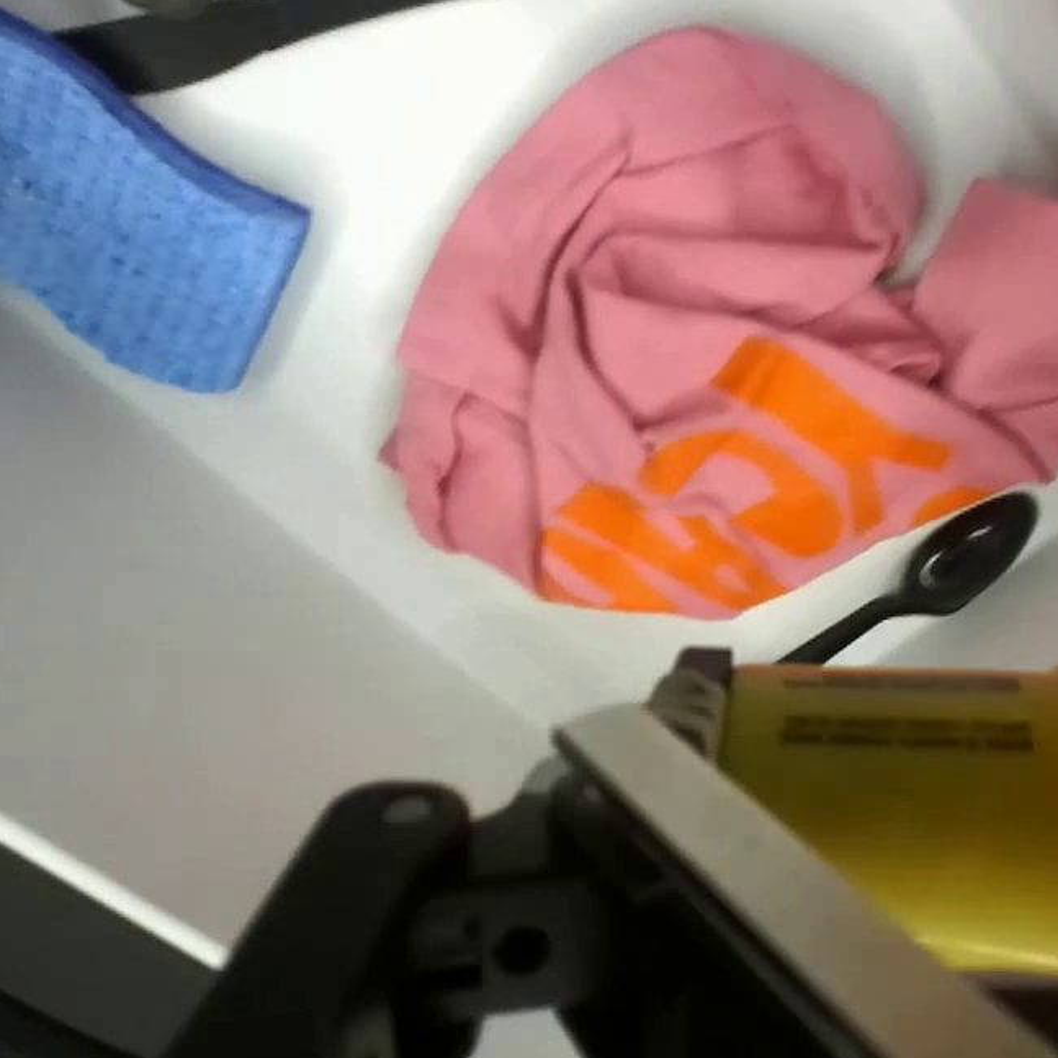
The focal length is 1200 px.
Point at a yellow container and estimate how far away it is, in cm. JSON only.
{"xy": [999, 792], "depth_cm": 13.3}
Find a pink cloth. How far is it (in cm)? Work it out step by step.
Pixel: (700, 412)
Opposite edges: (458, 218), (992, 492)
Apparent size = sqrt((992 - 458)^2 + (492 - 218)^2) = 600 px
True size ≈ 18.8 cm
Distance = focal length * true size / apparent size = 1200 * 18.8 / 600 = 37.6 cm
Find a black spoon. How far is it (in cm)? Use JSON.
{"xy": [970, 551], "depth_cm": 42.4}
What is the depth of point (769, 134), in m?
0.337
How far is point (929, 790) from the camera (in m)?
0.133
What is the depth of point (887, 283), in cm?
36.9
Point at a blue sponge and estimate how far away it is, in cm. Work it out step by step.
Pixel: (10, 162)
Opposite edges: (12, 281), (116, 92)
Apparent size = sqrt((116 - 12)^2 + (281 - 92)^2) = 216 px
True size ≈ 6.2 cm
Distance = focal length * true size / apparent size = 1200 * 6.2 / 216 = 34.4 cm
